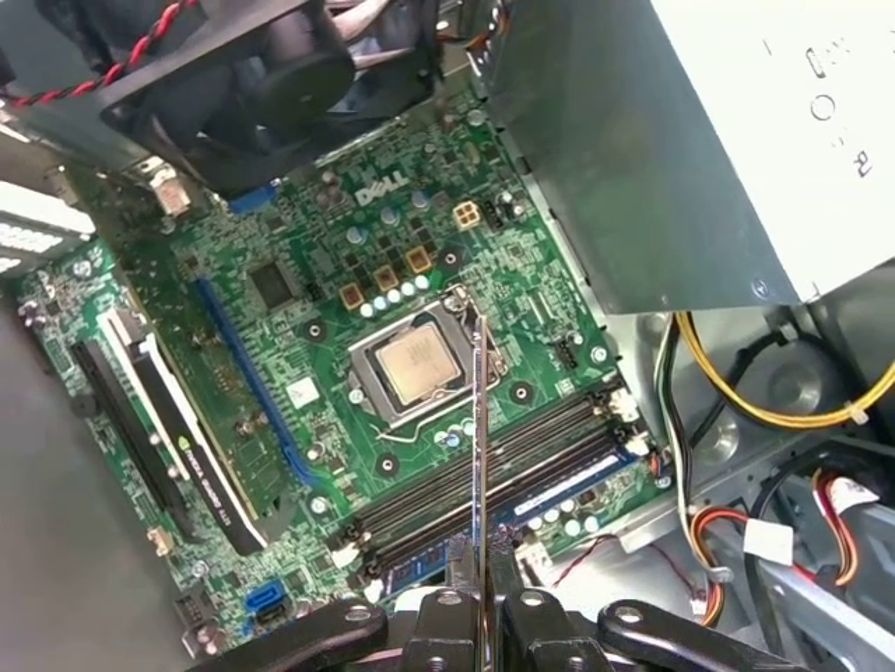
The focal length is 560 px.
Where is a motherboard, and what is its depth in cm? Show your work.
Pixel: (259, 353)
Opposite edges: (104, 454), (559, 246)
Apparent size = √((559 − 104)² + (454 − 246)²) = 500 px
True size ≈ 24.6 cm
Depth = focal length × true size ÷ apparent size = 560 × 24.6 ÷ 500 = 27.6 cm
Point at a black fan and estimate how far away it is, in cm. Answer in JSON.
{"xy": [259, 87], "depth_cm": 16.0}
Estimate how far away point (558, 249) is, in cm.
27.7
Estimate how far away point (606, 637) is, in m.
0.104
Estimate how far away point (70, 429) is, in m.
0.261
